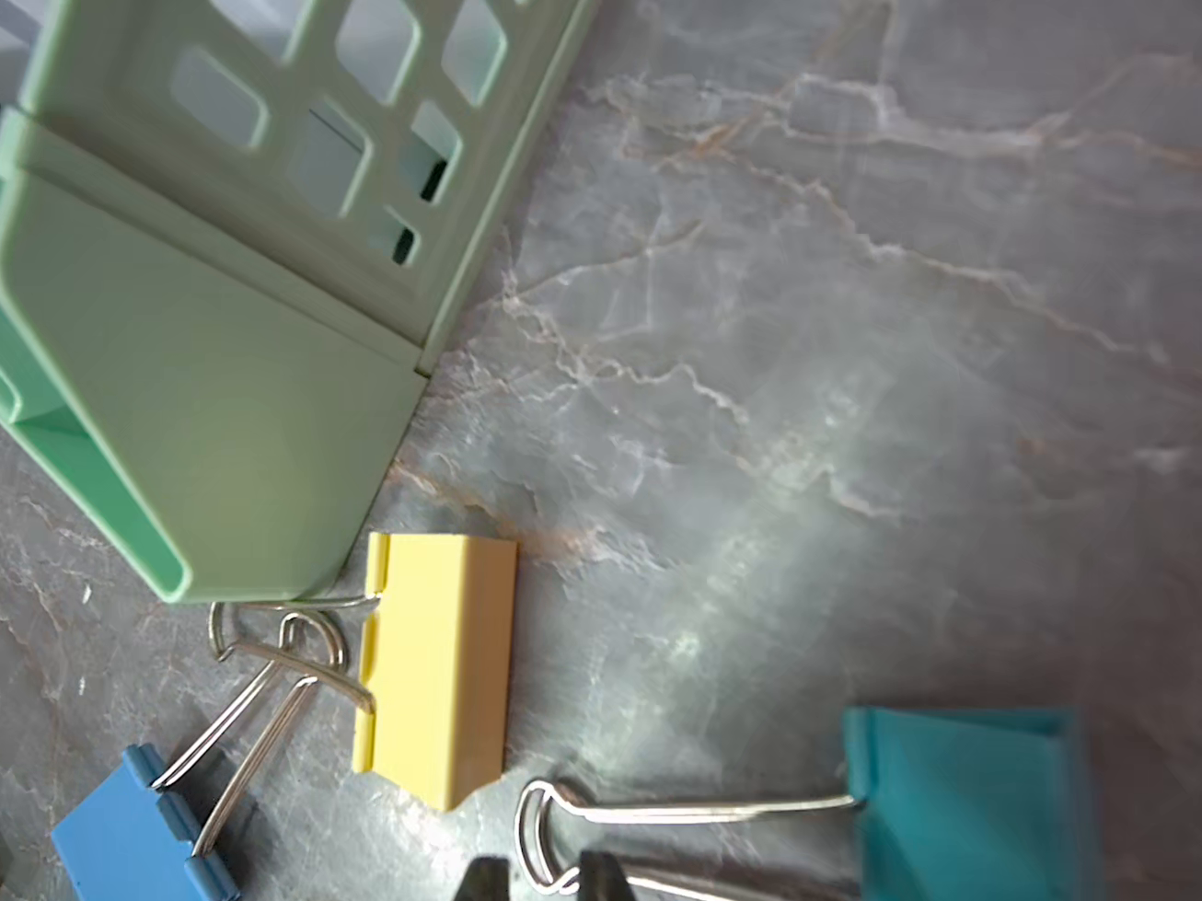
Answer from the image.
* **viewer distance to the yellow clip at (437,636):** 133 mm.
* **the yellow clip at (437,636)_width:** 34 mm.
